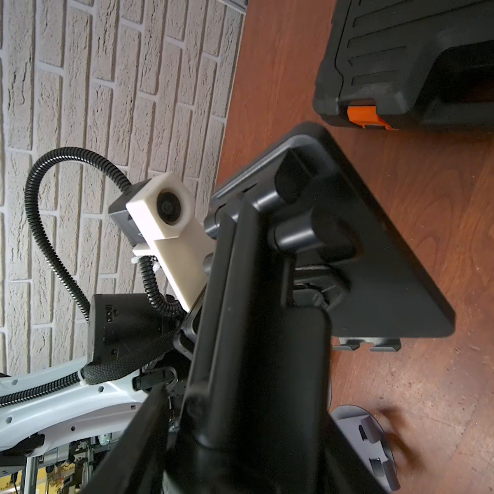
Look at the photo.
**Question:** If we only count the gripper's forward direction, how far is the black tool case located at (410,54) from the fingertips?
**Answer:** Estimated 7.6 inches.

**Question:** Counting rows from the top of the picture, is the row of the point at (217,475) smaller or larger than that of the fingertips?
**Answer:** The row number is larger for the point at (217,475).

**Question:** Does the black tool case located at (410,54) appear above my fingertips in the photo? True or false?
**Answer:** True.

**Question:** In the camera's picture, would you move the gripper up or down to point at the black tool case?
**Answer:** Up, in its own frame.

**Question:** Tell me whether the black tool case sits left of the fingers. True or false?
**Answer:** False.

